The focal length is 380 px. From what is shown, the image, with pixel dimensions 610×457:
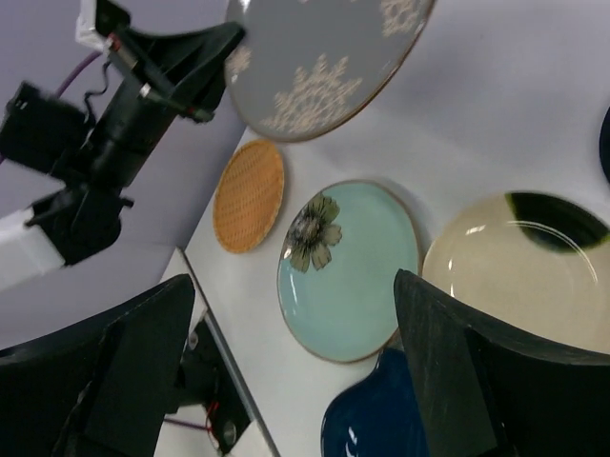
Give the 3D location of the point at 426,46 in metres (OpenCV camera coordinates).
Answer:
(0.130, -0.201, 0.405)

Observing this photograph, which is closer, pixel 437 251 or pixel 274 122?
pixel 274 122

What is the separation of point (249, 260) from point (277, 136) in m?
0.325

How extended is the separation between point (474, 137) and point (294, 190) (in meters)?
0.245

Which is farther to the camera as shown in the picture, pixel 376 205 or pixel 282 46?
pixel 376 205

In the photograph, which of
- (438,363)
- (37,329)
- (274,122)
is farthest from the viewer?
(37,329)

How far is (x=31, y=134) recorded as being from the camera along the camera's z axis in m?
0.326

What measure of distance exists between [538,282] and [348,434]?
8.45 inches

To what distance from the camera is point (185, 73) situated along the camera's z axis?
33.6 centimetres

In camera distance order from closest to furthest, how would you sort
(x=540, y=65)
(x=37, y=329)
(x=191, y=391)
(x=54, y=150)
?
(x=540, y=65), (x=54, y=150), (x=191, y=391), (x=37, y=329)

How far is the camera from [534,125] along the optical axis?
308 mm

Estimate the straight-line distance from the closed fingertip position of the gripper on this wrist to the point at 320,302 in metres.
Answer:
0.297

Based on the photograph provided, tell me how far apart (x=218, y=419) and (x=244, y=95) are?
452 millimetres

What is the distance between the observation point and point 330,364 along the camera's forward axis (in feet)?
1.362

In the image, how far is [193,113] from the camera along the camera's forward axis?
35.3 cm

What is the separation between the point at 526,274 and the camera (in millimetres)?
290

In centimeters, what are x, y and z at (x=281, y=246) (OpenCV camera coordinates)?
(-3.5, 2.0, 51.7)

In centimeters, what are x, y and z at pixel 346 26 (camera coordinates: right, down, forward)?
(2.5, -13.2, 24.1)

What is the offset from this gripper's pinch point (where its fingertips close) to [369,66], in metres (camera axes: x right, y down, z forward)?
(0.042, -0.116, 0.069)

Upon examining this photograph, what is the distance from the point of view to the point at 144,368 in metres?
0.104

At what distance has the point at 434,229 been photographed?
35.6 centimetres

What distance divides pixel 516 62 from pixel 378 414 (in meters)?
0.336

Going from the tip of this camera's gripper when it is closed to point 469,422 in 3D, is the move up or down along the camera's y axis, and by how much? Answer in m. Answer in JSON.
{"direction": "down", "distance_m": 0.024}

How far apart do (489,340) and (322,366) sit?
14.42 inches

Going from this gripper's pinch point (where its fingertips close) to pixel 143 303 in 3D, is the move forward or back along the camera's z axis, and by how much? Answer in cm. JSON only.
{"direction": "back", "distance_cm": 4.1}

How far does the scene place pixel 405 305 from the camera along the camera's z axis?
0.441 ft

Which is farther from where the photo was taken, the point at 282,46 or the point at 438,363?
the point at 282,46
